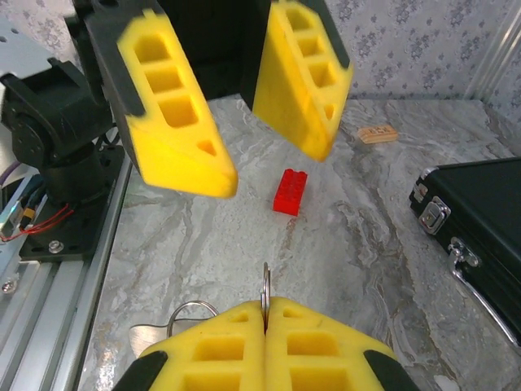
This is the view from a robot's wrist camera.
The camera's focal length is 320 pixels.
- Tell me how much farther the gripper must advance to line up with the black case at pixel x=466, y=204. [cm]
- I'd say 22.4 centimeters.
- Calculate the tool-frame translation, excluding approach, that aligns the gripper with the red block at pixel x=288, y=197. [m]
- The sideways and vertical offset from the gripper's axis to the red block at pixel x=288, y=197 is 0.033 meters right and 0.096 meters down.
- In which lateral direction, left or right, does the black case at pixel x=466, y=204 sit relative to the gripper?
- For the black case at pixel x=466, y=204, it's right.
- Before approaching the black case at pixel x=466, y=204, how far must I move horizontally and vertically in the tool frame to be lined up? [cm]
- Move the gripper 21.3 centimeters right and 7.6 centimeters down.
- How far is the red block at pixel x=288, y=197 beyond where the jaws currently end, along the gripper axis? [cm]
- About 28.1 centimeters, forward only.
